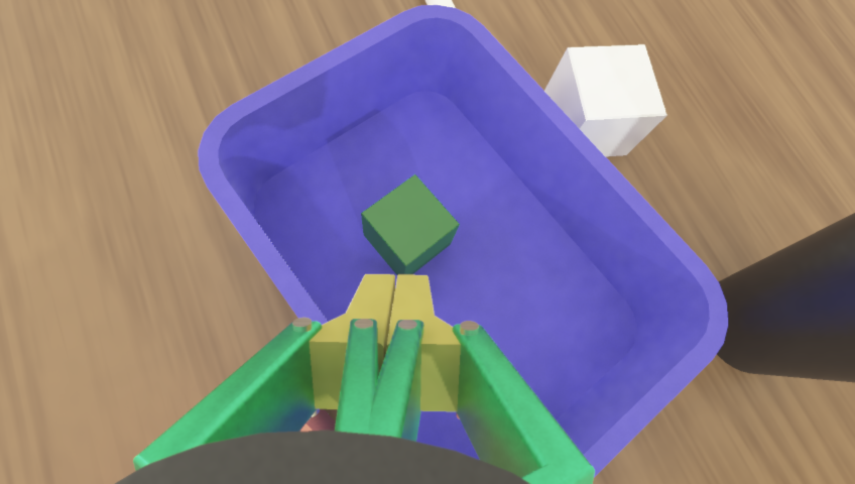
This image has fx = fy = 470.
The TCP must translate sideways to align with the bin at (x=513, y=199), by 5.8 cm to the right.
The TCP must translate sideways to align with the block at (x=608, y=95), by 10.3 cm to the right.
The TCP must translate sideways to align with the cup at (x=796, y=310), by 16.1 cm to the right.
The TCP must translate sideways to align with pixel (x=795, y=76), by 25.9 cm to the right.
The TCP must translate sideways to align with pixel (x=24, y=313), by 18.7 cm to the left.
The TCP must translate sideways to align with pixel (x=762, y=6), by 24.9 cm to the right.
